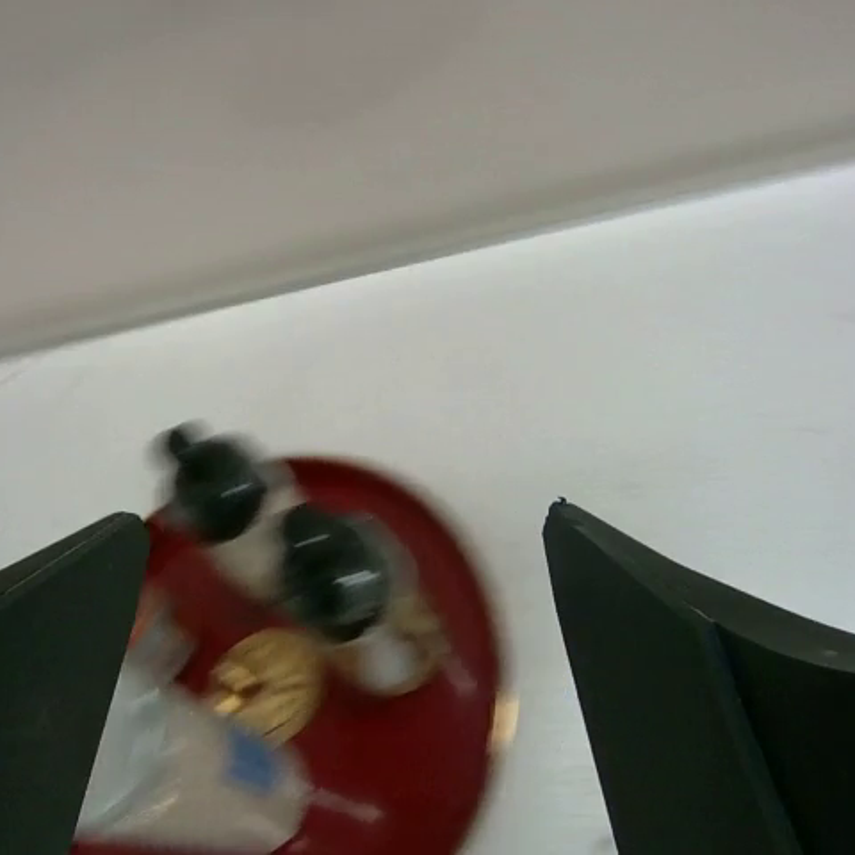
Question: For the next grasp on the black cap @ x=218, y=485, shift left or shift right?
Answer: Left

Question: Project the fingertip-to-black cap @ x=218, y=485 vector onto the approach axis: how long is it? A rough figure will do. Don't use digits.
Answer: Thirteen centimetres

